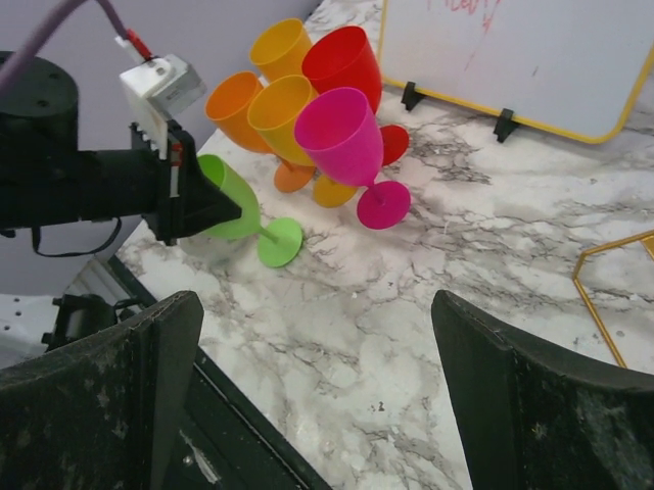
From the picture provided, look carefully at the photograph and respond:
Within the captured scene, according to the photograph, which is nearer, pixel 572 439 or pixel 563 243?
pixel 572 439

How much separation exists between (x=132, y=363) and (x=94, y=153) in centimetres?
27.4

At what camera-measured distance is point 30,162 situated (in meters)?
0.253

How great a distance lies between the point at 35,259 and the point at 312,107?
1.998ft

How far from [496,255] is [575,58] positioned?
0.217 metres

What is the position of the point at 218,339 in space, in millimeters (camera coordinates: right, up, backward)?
(-154, -126, -550)

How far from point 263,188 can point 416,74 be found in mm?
290

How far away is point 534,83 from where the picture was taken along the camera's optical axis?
44.4cm

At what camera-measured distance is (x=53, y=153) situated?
257 mm

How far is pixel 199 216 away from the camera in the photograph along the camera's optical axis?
39.5cm

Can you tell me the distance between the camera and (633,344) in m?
0.345

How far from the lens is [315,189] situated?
0.597 m

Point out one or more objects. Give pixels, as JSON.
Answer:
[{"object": "orange glass", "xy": [233, 102]}]

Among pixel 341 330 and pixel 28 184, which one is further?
pixel 341 330

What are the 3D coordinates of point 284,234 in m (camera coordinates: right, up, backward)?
(-0.066, 0.020, -0.582)

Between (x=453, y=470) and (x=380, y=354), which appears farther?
(x=380, y=354)

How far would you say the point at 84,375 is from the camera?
7.9 centimetres

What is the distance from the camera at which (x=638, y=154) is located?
418mm
